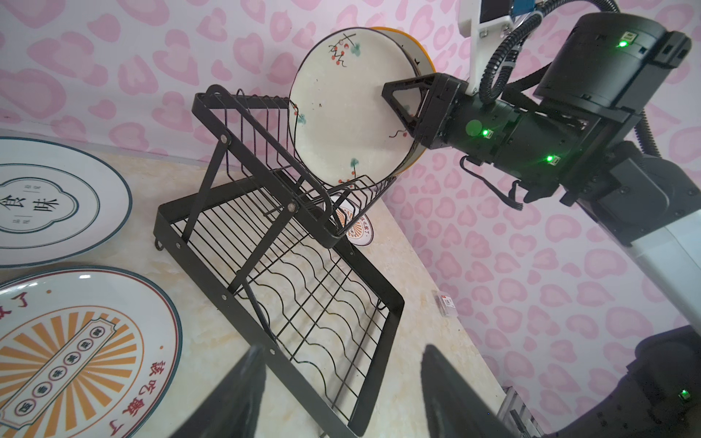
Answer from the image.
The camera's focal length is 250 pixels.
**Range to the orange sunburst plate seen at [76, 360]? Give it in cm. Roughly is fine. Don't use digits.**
twenty-six centimetres

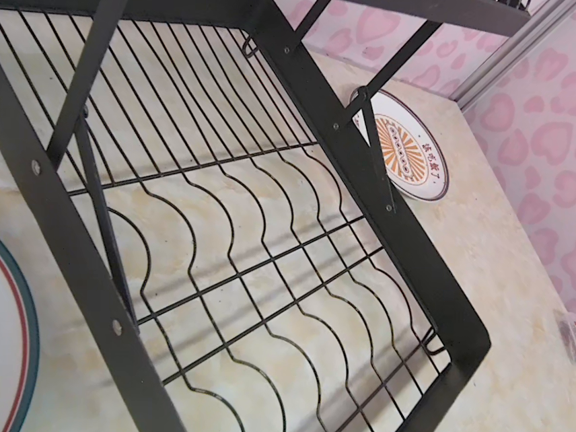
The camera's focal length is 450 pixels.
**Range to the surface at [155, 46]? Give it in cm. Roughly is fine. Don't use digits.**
forty-four centimetres

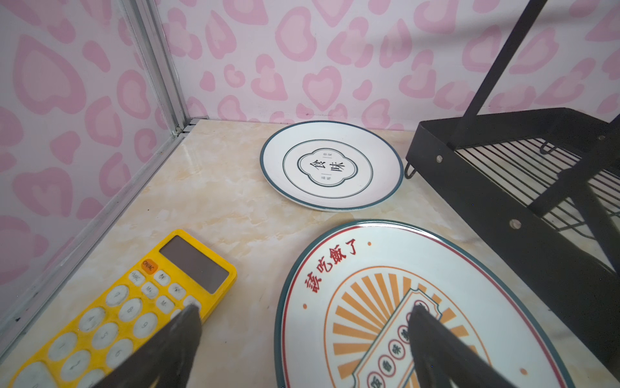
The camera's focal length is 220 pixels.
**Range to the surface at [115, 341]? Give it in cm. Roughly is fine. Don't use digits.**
sixteen centimetres

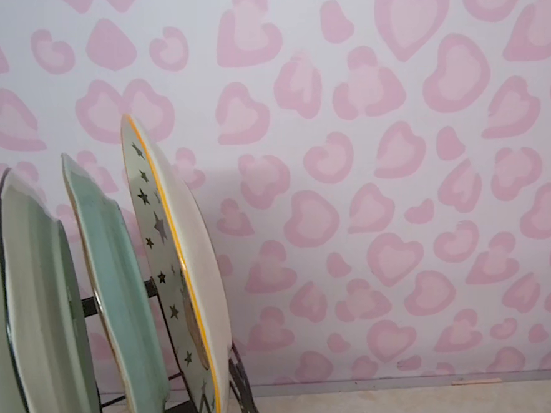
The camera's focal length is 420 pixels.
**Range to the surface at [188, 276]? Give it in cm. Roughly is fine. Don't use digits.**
twenty-one centimetres

